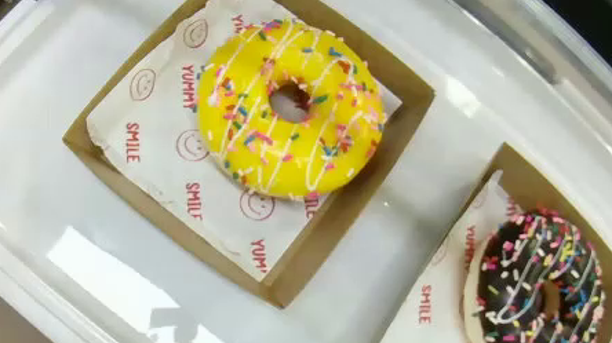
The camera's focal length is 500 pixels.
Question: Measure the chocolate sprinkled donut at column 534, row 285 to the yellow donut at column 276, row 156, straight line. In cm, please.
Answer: 14.7 cm.

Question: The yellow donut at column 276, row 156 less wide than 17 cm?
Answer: Yep.

